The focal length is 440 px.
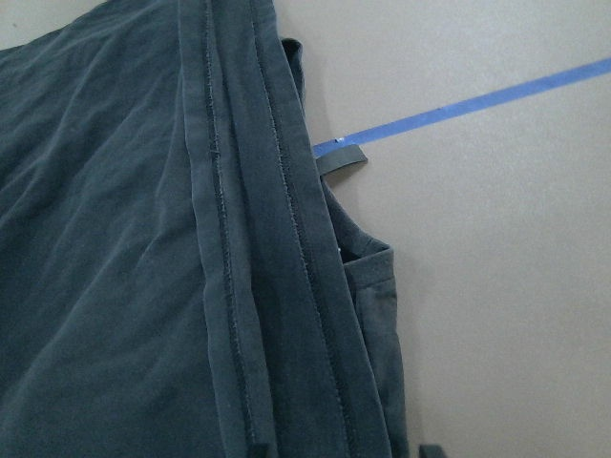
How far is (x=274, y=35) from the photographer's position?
1.092 ft

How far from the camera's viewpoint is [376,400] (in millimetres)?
211

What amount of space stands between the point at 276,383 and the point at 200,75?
233 millimetres

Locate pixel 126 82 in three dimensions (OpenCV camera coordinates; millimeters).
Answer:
(-153, -124, 376)

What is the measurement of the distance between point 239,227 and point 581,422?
199mm

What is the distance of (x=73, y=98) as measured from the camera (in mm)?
389

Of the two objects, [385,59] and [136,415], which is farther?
[385,59]

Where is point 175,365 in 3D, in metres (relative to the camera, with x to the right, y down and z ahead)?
(-0.074, 0.078, 0.247)

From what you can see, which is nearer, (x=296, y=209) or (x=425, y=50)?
(x=296, y=209)

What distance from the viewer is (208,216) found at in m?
0.28

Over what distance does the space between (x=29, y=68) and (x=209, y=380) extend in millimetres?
381

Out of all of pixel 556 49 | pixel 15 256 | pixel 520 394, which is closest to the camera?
pixel 520 394

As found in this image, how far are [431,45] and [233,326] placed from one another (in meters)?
0.23

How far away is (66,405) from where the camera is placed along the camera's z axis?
251 millimetres

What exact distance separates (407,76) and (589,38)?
0.11 metres

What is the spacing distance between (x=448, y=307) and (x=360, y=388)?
6.1 centimetres

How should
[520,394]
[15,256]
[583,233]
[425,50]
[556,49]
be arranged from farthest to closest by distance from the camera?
[15,256] → [425,50] → [556,49] → [583,233] → [520,394]

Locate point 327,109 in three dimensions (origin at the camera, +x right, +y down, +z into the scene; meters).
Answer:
(0.015, -0.082, 0.307)

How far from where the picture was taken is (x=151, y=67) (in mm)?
374

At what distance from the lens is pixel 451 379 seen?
214 millimetres

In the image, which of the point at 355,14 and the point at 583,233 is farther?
the point at 355,14

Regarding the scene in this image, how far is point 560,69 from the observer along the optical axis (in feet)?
0.87

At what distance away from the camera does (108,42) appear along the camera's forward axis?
40.2 cm
